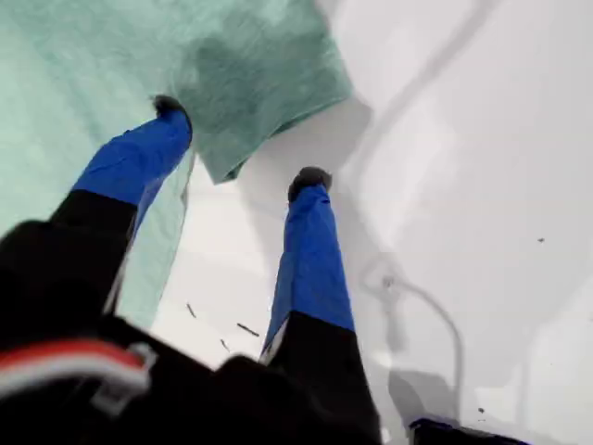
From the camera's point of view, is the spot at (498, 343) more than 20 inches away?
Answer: no
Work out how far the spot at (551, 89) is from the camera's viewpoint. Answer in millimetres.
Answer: The depth is 201 millimetres.
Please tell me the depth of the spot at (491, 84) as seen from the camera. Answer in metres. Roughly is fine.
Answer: 0.21 metres, roughly.
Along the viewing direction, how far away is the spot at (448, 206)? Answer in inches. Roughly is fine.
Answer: The camera is 10 inches from the spot at (448, 206).
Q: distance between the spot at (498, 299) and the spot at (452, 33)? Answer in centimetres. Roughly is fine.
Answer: About 15 centimetres, straight-line.
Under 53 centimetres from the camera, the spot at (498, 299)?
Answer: yes
